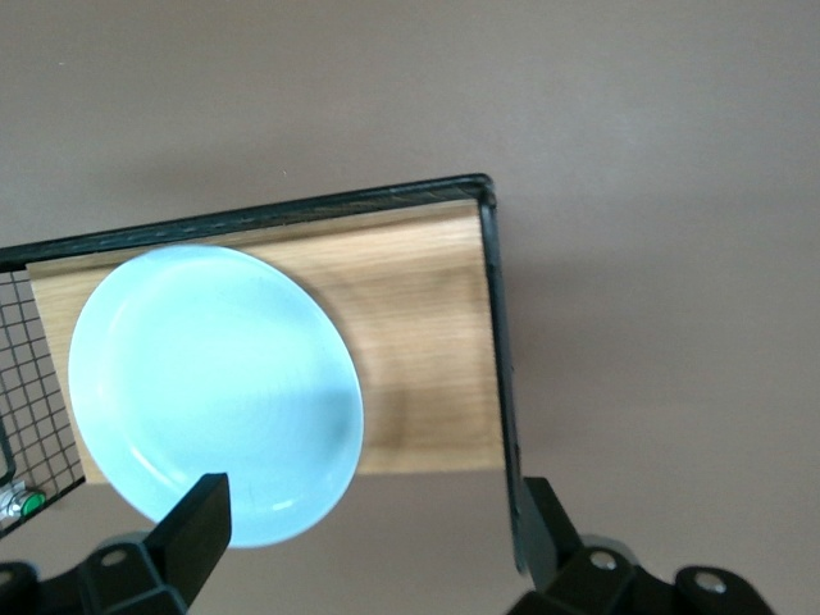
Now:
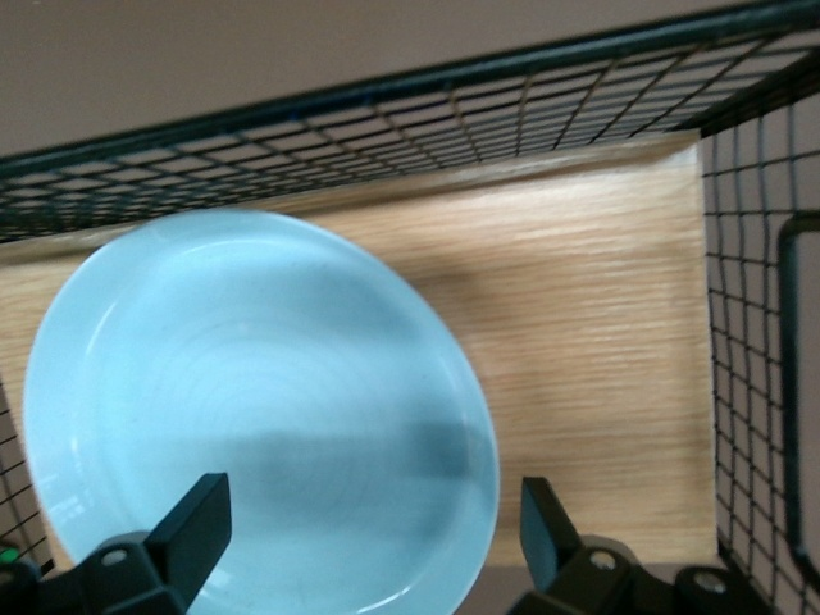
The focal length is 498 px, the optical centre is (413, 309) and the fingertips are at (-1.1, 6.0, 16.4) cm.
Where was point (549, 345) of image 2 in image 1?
[399, 329]
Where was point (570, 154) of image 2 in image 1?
[407, 211]
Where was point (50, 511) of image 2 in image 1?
[87, 441]
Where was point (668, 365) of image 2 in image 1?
[470, 342]
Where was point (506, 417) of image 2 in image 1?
[376, 374]
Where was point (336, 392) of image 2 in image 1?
[271, 359]
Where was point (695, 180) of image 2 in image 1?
[478, 228]
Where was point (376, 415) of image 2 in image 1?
[295, 374]
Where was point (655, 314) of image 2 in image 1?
[461, 310]
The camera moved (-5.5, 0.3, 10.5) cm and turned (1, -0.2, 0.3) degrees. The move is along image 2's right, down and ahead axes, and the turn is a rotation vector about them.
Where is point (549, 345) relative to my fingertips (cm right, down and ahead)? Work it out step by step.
Match in image 1: (399, 329)
Lens distortion: small
Corrected for the turn = (399, 329) rotated by (-1, 0.2, -0.3) degrees = (401, 338)
Parallax in x = 401 - 549 = -148 px
Pixels from centre = 401 - 413 = -12 px
Depth = (focal length * move right - pixels from centre * move ahead) / parallax = (498 * (-5.5) - (-12) * 10.5) / (-148) = (-2739 - (-126)) / (-148) = -2613 / (-148) = 17.7 cm
Right of the camera = (x - centre x) * depth / focal length = (549 - 413) * 17.7 / 498 = 4.8 cm
Down from the camera = (y - centre y) * depth / focal length = (345 - 309) * 17.7 / 498 = 1.3 cm
From the fingertips = (right, down, depth) - fingertips = (4.8, 1.3, 17.7) - (-1.1, 6.0, 16.4) = (5.9, -4.7, 1.3) cm
If I closed now, would that point be between the fingertips? no
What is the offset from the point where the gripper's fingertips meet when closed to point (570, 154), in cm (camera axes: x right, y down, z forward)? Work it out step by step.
Match in image 1: (407, 211)
Lens distortion: small
Corrected for the turn = (407, 211) rotated by (-1, 0.2, -0.3) degrees = (408, 220)
Parallax in x = 408 - 570 = -162 px
Pixels from centre = 408 - 413 = -5 px
Depth = (focal length * move right - pixels from centre * move ahead) / parallax = (498 * (-5.5) - (-5) * 10.5) / (-162) = (-2739 - (-52.5)) / (-162) = -2686.5 / (-162) = 16.6 cm
Right of the camera = (x - centre x) * depth / focal length = (570 - 413) * 16.6 / 498 = 5.2 cm
Down from the camera = (y - centre y) * depth / focal length = (154 - 309) * 16.6 / 498 = -5.2 cm
From the fingertips = (right, down, depth) - fingertips = (5.2, -5.2, 16.6) - (-1.1, 6.0, 16.4) = (6.3, -11.2, 0.2) cm
If I closed now, would that point be between the fingertips? no
